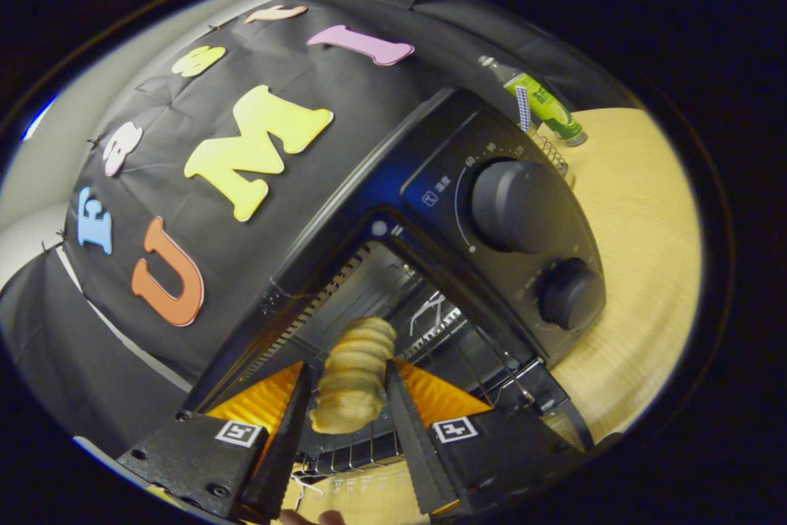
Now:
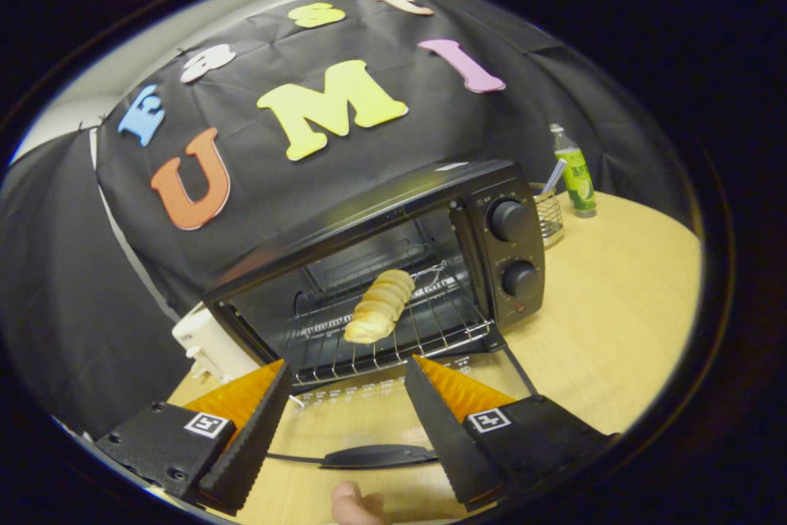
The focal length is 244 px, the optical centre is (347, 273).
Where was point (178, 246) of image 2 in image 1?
[185, 343]
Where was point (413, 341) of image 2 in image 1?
hidden
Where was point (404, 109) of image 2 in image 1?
[328, 115]
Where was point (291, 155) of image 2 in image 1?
[240, 217]
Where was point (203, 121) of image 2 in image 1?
[146, 212]
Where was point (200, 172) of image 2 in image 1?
[168, 266]
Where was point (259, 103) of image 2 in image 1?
[186, 172]
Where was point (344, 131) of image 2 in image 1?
[280, 167]
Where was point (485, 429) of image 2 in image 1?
on the gripper
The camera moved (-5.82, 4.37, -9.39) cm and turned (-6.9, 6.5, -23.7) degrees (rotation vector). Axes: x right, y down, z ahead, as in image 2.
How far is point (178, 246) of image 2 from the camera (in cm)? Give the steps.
In image 1: (185, 343)
Lens distortion: too large to triangulate
Depth by eye ≈ 63.4 cm
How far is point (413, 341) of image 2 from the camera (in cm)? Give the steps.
In image 1: hidden, so can't triangulate
Depth by eye ≈ 22.4 cm
